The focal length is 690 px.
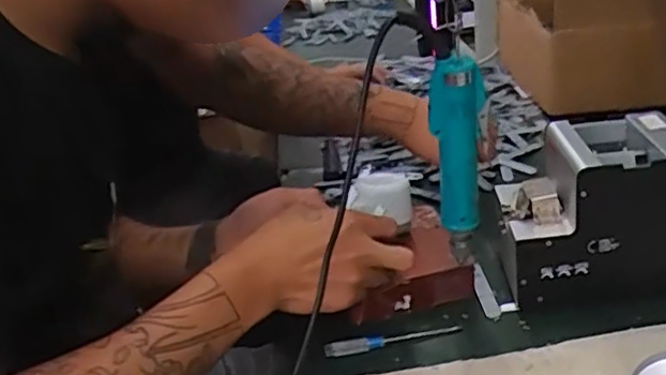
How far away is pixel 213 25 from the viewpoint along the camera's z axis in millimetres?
817

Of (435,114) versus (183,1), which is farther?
(183,1)

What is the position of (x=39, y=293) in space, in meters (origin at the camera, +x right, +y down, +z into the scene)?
(-0.231, 0.084, 0.585)

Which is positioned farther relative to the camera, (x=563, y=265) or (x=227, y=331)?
(x=563, y=265)

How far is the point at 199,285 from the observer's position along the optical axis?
0.536 metres

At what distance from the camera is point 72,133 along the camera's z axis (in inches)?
23.68

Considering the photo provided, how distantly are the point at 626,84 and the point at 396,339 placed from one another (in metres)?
0.695

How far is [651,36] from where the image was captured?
1032 millimetres

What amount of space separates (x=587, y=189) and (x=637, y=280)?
115mm

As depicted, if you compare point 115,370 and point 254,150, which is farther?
point 254,150

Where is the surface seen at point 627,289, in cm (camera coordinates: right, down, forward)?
(28.1, 9.7, 62.9)

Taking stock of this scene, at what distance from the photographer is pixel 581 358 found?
1.886 ft

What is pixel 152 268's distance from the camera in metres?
0.762

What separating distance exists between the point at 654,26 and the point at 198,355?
0.860 m

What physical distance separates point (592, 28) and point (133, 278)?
0.746 metres

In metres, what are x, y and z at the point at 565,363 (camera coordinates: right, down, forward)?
(0.200, 0.152, 0.574)

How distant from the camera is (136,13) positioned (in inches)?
32.13

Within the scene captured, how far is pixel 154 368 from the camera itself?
1.622ft

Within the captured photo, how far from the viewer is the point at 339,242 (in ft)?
1.898

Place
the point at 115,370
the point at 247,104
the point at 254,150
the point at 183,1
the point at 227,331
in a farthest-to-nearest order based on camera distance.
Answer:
the point at 254,150 > the point at 247,104 > the point at 183,1 > the point at 227,331 > the point at 115,370

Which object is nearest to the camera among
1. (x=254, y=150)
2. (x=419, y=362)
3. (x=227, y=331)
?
(x=227, y=331)

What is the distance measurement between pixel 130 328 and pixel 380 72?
0.974 meters

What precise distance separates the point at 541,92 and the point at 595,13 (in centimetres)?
17.5
